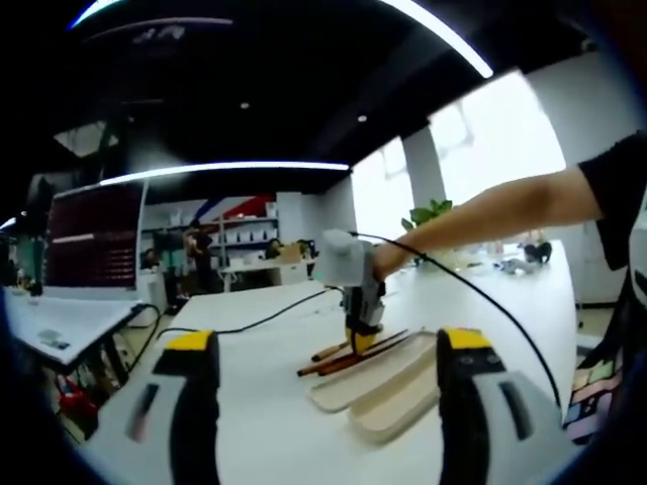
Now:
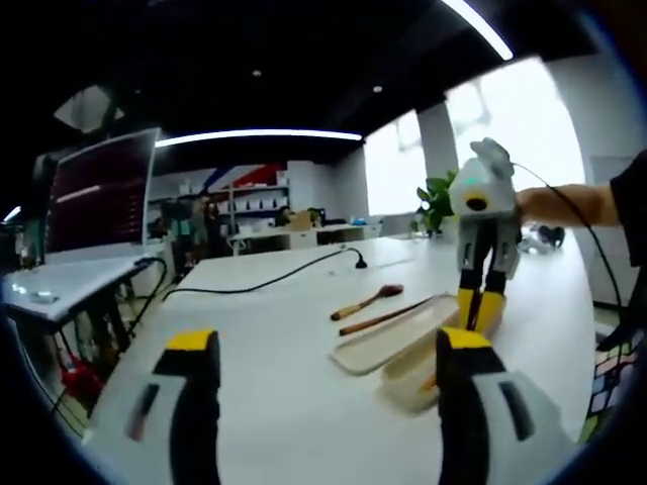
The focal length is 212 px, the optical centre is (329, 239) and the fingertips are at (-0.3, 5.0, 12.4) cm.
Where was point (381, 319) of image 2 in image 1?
[359, 360]
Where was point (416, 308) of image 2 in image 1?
[392, 348]
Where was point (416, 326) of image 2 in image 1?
[390, 365]
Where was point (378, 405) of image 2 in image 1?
[348, 440]
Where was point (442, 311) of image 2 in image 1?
[417, 349]
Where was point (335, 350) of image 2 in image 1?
[312, 390]
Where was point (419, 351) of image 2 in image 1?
[390, 388]
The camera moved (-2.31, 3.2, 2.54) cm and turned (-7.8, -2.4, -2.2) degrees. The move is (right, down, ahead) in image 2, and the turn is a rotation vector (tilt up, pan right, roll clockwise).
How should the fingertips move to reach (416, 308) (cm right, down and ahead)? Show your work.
Match in image 1: (392, 348)
Lens distortion: large, but it has little effect on this depth
Corrected for the turn = (392, 348) rotated by (7.8, 2.4, 2.2) degrees = (394, 317)
Shift in x = 394 - 416 = -22 px
Pixels from centre = 394 - 329 = 65 px
Depth = (focal length * move right - pixels from centre * move ahead) / shift = (212 * (-2.31) - 65 * 2.54) / (-22) = (-489.72 - 165.1) / (-22) = -654.82 / (-22) = 29.8 cm
Right of the camera ≈ 13.4 cm
Down from the camera ≈ 10.7 cm
From the fingertips = (right, down, depth) - fingertips = (13.4, 10.7, 29.8) - (-0.3, 5.0, 12.4) = (13.7, 5.7, 17.4) cm
Is that point where the fingertips would close? no
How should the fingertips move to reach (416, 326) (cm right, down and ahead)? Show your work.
Match in image 1: (390, 365)
Lens distortion: large, but it has little effect on this depth
Corrected for the turn = (390, 365) rotated by (7.8, 2.4, 2.2) degrees = (391, 332)
Shift in x = 391 - 416 = -25 px
Pixels from centre = 391 - 329 = 62 px
Depth = (focal length * move right - pixels from centre * move ahead) / shift = (212 * (-2.31) - 62 * 2.54) / (-25) = (-489.72 - 157.48) / (-25) = -647.2 / (-25) = 25.9 cm
Right of the camera ≈ 12.0 cm
Down from the camera ≈ 12.1 cm
From the fingertips = (right, down, depth) - fingertips = (12.0, 12.1, 25.9) - (-0.3, 5.0, 12.4) = (12.3, 7.1, 13.5) cm
Is that point where the fingertips would close? no
